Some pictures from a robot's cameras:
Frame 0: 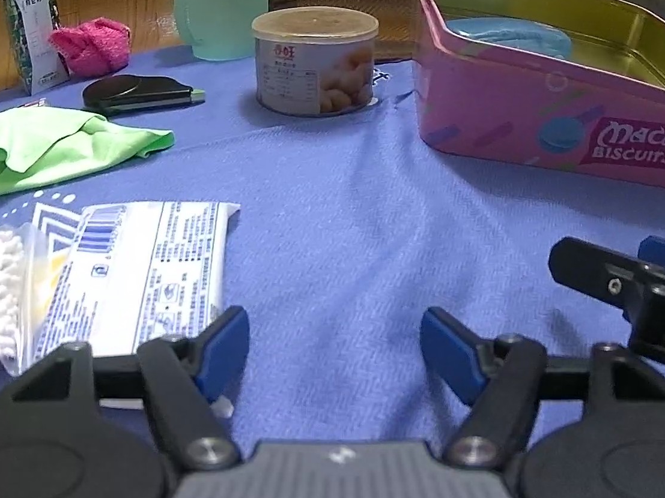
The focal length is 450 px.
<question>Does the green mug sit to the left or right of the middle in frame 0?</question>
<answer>left</answer>
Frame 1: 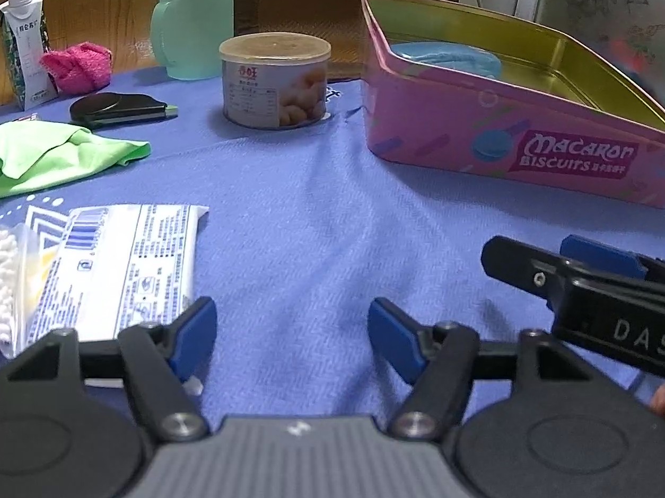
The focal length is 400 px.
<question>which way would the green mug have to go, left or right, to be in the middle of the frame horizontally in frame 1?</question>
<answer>right</answer>
